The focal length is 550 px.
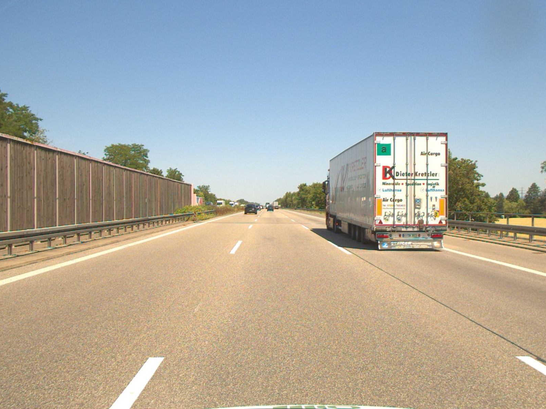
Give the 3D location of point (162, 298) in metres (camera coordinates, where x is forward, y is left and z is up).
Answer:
(9.11, 1.81, -1.47)

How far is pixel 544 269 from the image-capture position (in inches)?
526

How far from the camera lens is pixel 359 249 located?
19.1m

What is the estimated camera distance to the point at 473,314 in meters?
7.80

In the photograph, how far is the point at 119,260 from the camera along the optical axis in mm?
14952

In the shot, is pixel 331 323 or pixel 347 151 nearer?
pixel 331 323

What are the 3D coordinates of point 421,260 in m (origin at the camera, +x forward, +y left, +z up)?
(15.48, -4.19, -1.51)

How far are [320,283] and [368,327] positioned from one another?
390cm

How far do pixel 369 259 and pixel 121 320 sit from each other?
9415mm

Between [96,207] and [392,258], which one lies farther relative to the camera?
[96,207]

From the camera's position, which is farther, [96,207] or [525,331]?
[96,207]

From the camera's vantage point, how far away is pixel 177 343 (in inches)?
244

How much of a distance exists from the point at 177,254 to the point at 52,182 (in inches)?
267

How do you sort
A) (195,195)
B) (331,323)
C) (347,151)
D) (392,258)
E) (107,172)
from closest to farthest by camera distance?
(331,323) < (392,258) < (347,151) < (107,172) < (195,195)

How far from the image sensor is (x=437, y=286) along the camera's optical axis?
1064 cm

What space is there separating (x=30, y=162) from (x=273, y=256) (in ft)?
29.3

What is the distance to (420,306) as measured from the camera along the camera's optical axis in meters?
8.45

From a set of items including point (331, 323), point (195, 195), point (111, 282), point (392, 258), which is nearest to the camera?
point (331, 323)

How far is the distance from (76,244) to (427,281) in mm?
13031

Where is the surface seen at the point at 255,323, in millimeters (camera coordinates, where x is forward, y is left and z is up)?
(7233, 231, -1485)

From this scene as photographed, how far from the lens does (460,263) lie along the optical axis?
14.8 metres

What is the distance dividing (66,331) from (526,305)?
22.0 feet

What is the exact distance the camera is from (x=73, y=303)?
8.62m
